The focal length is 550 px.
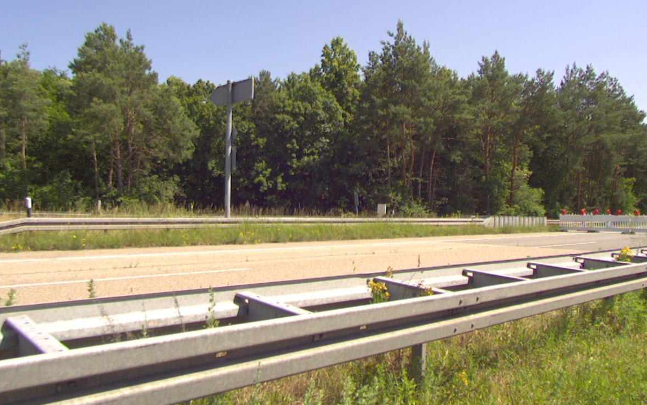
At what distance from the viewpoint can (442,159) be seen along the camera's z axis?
55908 millimetres

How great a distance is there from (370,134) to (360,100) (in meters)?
3.33

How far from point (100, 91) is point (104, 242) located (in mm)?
25865

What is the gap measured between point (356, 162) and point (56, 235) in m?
36.5

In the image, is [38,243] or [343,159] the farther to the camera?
[343,159]

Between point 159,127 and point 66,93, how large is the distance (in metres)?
7.10

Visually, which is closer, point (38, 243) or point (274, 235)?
point (38, 243)

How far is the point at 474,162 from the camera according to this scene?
5633cm

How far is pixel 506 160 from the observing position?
160ft

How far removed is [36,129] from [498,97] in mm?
41792

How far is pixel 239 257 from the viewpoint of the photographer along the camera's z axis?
11996 mm

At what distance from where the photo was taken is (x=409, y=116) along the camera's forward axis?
1644 inches

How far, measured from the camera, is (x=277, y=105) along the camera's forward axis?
47348 millimetres

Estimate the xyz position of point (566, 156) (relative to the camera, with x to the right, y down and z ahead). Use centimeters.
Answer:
(2713, -495, 6395)

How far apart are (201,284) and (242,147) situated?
136ft

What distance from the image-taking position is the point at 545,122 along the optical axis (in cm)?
5104

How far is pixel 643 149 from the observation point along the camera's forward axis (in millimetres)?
65765

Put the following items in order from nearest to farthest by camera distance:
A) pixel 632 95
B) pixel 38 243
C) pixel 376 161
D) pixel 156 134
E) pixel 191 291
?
pixel 191 291, pixel 38 243, pixel 156 134, pixel 376 161, pixel 632 95

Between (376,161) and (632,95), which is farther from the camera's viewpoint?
(632,95)

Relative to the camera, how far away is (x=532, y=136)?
52.5 meters

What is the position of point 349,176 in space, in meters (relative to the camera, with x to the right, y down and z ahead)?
(2.21, -2.23, 49.63)

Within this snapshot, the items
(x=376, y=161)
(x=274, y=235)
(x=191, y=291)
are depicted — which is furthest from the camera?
(x=376, y=161)

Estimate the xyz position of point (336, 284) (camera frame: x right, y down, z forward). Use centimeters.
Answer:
(18, 114, 798)
